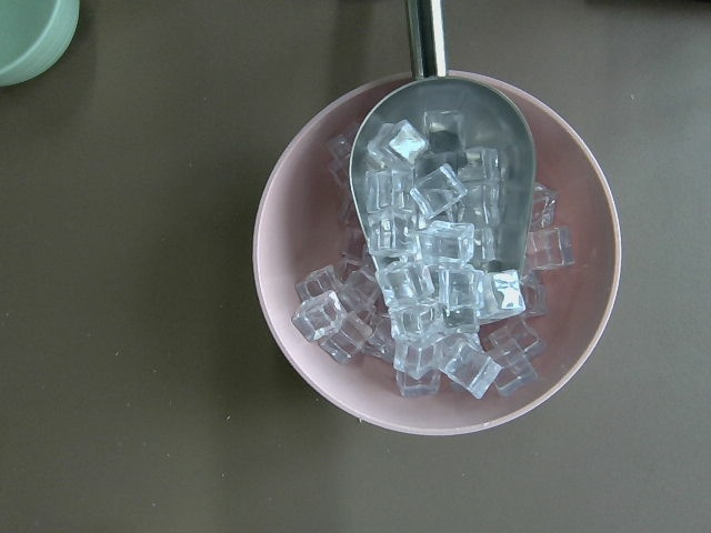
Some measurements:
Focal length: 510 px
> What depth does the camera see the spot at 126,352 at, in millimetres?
388
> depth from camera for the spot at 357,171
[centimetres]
28.3
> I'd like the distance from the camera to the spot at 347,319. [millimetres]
324
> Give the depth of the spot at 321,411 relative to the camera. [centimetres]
38.0
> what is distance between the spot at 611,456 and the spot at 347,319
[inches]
8.7
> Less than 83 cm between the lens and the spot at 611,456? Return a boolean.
true
